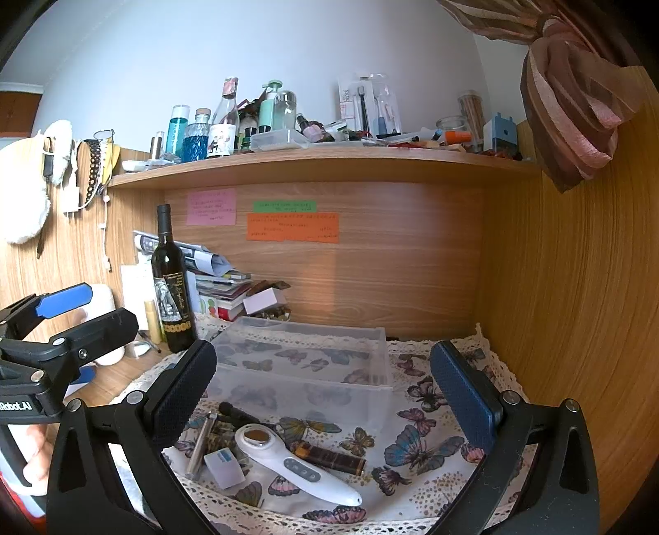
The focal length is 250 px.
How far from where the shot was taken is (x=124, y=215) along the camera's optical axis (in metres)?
0.435

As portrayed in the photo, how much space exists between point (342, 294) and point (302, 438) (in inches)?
13.09

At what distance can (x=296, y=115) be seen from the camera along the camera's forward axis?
0.396m

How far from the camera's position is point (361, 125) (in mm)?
429

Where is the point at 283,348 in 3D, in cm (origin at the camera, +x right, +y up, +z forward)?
(-7.5, -14.6, 47.1)

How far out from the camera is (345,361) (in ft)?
1.418

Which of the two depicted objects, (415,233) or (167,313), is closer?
(167,313)

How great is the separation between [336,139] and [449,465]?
41.1cm

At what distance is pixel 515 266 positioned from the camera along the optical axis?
32.5 cm

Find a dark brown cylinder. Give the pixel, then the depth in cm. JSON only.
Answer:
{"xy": [333, 455], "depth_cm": 22.4}

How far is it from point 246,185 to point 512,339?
59.9cm

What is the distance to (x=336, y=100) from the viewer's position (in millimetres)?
476

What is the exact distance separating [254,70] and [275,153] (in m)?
0.423

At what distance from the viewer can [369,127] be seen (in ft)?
1.400

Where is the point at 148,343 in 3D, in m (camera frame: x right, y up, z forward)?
(-0.385, -0.155, 0.448)

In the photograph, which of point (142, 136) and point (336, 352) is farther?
point (142, 136)

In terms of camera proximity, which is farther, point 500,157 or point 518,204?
point 518,204

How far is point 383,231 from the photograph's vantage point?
50.4 cm
